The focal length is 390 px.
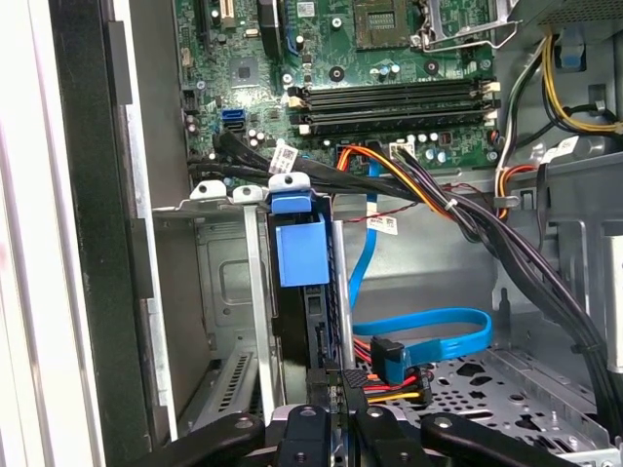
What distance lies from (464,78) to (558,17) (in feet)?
0.23

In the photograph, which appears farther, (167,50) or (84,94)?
(167,50)

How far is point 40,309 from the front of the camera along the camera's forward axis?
0.32m

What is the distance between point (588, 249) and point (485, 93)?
5.51 inches

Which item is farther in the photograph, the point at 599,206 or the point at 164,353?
the point at 599,206

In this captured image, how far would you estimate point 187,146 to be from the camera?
0.30m

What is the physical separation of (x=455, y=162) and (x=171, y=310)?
23.7cm

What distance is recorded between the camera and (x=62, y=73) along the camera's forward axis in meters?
0.14

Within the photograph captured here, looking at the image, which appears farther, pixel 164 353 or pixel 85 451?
pixel 85 451

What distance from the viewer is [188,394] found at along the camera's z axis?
237 millimetres

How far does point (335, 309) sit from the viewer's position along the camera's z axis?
177mm

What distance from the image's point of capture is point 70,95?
143mm

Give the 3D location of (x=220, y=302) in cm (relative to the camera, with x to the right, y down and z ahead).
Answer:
(-7.4, 5.7, 31.6)

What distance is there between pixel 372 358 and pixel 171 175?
6.29 inches

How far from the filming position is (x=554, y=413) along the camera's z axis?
210 millimetres

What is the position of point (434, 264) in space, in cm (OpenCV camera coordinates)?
(10.4, 2.7, 32.8)

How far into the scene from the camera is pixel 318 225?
0.17 meters

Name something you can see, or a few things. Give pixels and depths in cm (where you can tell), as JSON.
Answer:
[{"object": "disk", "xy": [300, 252], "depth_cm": 16.5}, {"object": "flat blue ribbon cable", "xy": [450, 346]}, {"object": "grey sheet-metal drive cage", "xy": [225, 283], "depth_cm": 31.7}, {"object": "green motherboard", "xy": [390, 58], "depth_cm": 30.3}]
